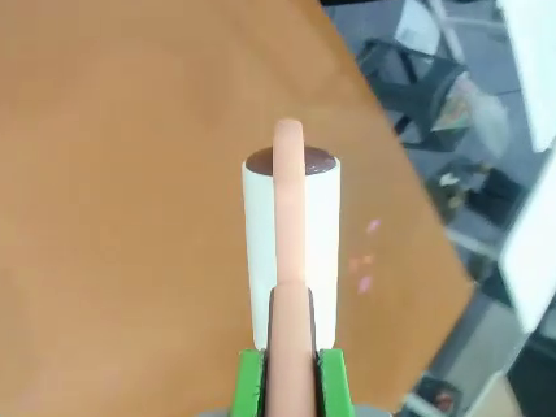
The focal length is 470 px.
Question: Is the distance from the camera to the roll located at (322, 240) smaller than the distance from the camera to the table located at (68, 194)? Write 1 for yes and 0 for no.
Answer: 1

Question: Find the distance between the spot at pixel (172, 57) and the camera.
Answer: It's about 43.3 centimeters away.

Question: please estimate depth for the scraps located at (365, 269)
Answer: Maybe 73.4 centimeters.

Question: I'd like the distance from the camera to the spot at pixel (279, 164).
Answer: Its depth is about 17.2 centimeters.

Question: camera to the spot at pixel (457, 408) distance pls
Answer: It's 215.8 centimeters away.

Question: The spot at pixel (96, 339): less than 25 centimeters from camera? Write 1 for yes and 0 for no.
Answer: 0

